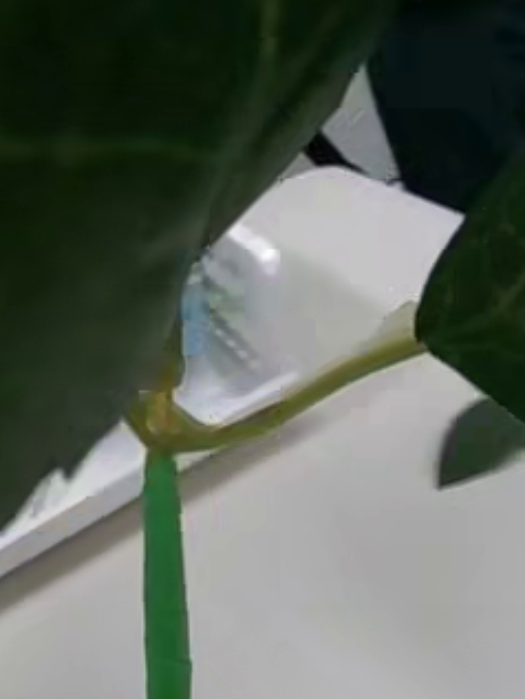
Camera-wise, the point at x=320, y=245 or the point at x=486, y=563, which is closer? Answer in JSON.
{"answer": "point at x=486, y=563"}
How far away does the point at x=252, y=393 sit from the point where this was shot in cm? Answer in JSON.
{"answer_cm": 67.4}
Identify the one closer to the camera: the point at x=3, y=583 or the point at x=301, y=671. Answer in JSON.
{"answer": "point at x=301, y=671"}
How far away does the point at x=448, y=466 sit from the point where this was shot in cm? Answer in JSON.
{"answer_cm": 54.9}
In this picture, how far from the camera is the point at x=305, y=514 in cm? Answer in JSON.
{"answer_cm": 55.9}
